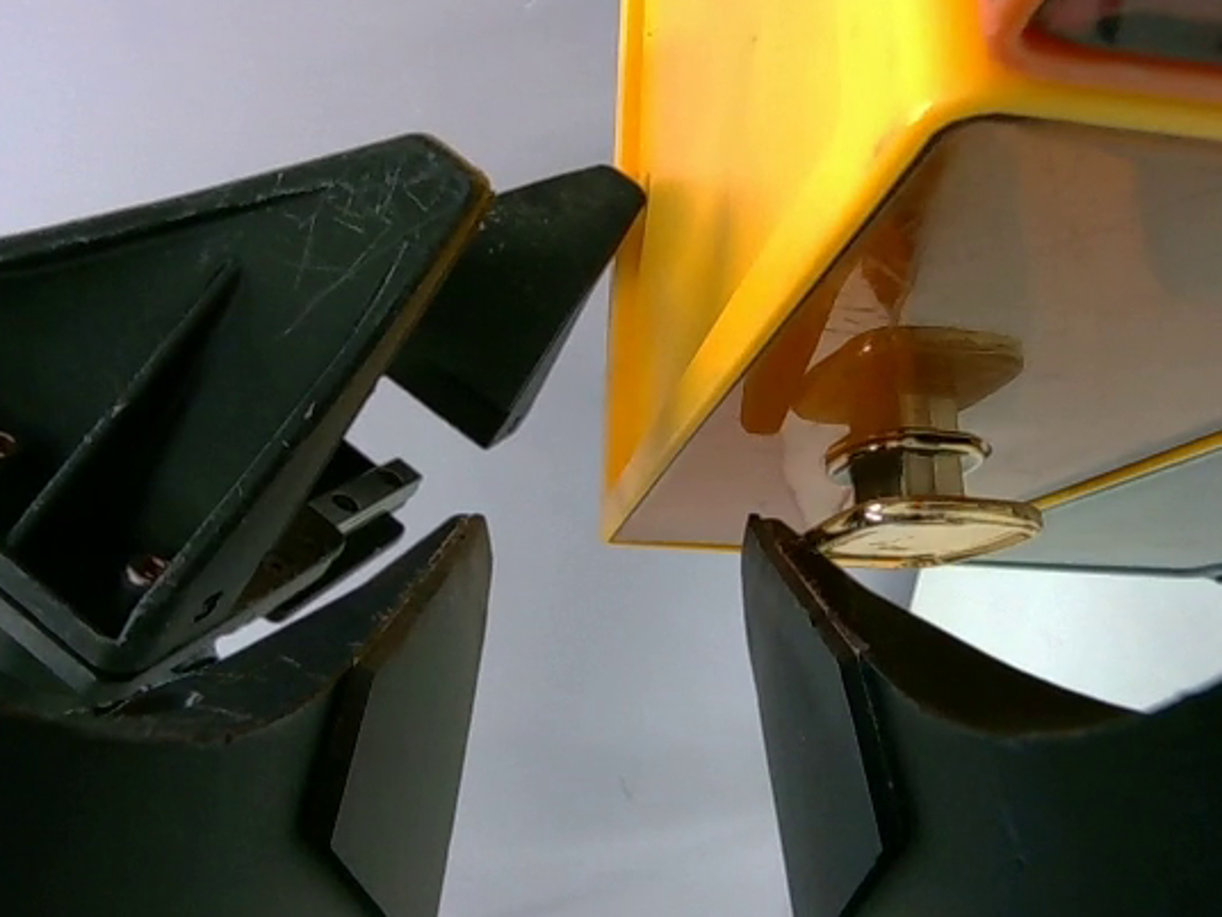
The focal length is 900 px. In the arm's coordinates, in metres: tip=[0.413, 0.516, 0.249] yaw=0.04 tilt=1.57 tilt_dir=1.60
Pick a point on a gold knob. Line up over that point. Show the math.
Gold knob: pixel (931, 507)
Going straight down, the gripper lands at: (614, 530)
Offset right in the image ≈ 0.034 m
Offset up in the image ≈ -0.014 m, ignoring height (the point only appears above the landing spot because of the viewpoint)
Image right, in the arm's axes = (cos(yaw), sin(yaw)) = (cos(0.04), sin(0.04)) = (0.999, 0.040)
Image up, in the arm's axes = (-sin(yaw), cos(yaw)) = (-0.040, 0.999)
Move = offset right × image right + offset up × image up = 0.034 × (0.999, 0.040) + (-0.014) × (-0.040, 0.999) = (0.035, -0.013) m
New position = tip + move = (0.413, 0.516) + (0.035, -0.013) = (0.448, 0.503) m
Length of the move = √(0.035² + (-0.013)²) = 0.037 m
Lined up before moving (within 0.02 m)? 0.037 ≥ 0.02, so no
